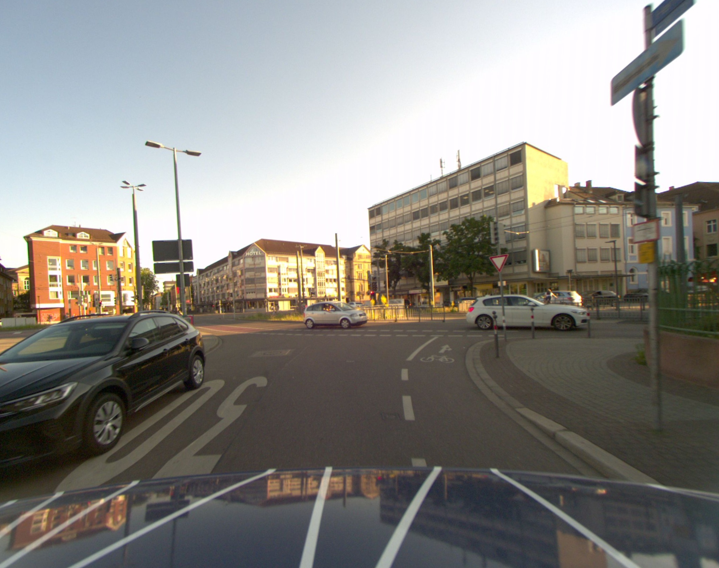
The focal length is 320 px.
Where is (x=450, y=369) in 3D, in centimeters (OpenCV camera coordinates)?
(199, 193, 731)

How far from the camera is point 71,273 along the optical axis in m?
60.6

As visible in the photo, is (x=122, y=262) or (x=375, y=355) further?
(x=122, y=262)

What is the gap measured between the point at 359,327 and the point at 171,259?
10038mm

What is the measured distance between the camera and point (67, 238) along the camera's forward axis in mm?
60325

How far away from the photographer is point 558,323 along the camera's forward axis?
12.9 m

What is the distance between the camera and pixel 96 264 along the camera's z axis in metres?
66.9

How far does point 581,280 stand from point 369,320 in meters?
35.5

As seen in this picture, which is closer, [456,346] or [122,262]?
[456,346]

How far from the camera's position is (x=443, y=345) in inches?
420

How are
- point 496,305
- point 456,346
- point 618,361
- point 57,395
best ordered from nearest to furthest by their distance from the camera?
point 57,395, point 618,361, point 456,346, point 496,305

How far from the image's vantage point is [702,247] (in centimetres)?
5507

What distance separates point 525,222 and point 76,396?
4610 cm

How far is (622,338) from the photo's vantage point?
36.1 ft

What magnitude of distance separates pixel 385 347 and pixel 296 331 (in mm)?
8817

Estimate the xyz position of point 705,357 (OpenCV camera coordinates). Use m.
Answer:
(4.40, 0.96, 4.53)

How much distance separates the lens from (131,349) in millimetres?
5352

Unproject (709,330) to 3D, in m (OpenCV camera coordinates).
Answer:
(5.38, 0.74, 5.50)

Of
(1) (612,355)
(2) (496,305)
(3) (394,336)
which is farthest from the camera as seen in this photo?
(2) (496,305)

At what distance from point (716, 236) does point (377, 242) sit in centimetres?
5012

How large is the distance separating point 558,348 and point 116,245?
8242 centimetres

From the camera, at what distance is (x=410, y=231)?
5626 centimetres

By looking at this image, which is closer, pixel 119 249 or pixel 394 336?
pixel 394 336
